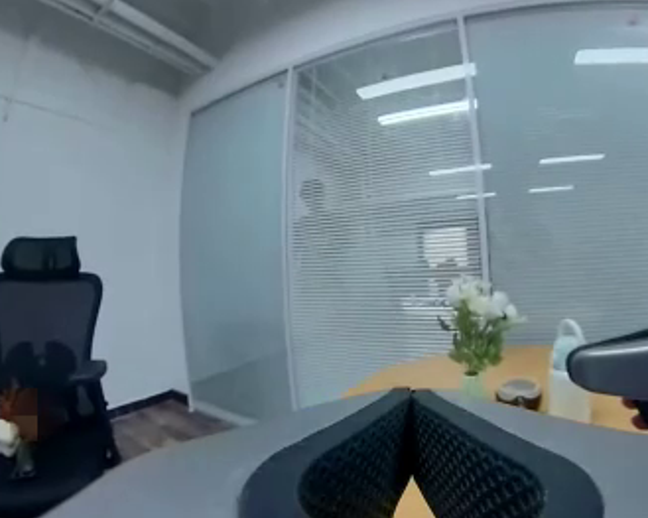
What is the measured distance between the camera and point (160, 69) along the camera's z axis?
87.72 inches

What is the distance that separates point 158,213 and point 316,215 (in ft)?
4.530

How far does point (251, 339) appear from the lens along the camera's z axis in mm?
1875

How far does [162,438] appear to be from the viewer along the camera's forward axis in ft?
5.804

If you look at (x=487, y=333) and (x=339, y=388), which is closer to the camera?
(x=487, y=333)

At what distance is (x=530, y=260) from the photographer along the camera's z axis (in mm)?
1022

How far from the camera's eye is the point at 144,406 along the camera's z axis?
83.42 inches

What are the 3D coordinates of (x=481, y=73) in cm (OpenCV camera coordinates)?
(69.8, -88.5, 111.3)

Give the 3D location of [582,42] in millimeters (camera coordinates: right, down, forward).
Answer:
(1121, -1023, 830)

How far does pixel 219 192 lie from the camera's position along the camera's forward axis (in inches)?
80.88

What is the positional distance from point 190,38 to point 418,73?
222.3cm

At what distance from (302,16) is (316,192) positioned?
50.66 inches

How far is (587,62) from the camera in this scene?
2.714 ft

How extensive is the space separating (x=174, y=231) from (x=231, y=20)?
1788 mm

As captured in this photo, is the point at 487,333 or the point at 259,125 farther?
the point at 259,125

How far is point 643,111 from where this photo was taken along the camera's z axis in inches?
27.79

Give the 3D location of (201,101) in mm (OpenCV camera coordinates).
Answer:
(-1022, -1225, 2229)

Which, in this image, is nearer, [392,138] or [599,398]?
[599,398]

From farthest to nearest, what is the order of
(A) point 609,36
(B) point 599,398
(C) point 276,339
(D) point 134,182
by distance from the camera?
(D) point 134,182 > (C) point 276,339 > (A) point 609,36 > (B) point 599,398

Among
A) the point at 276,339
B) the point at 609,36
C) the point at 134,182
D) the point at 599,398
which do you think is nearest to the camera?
the point at 599,398

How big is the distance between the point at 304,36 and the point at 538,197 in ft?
5.714

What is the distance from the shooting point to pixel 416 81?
1297 millimetres

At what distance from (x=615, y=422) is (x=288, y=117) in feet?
6.436
